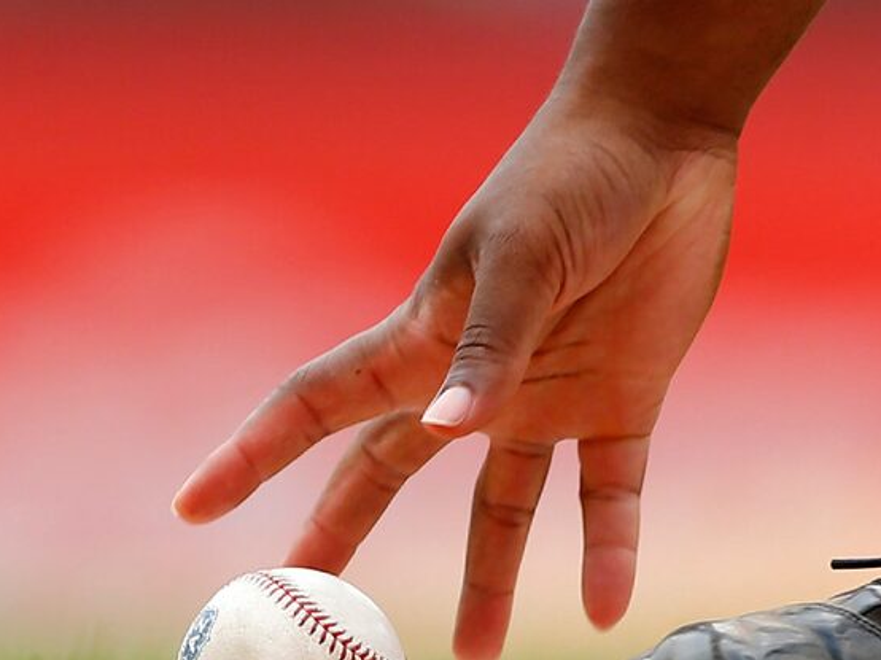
The baseball at x=290, y=646 sits 844 mm from the camera.
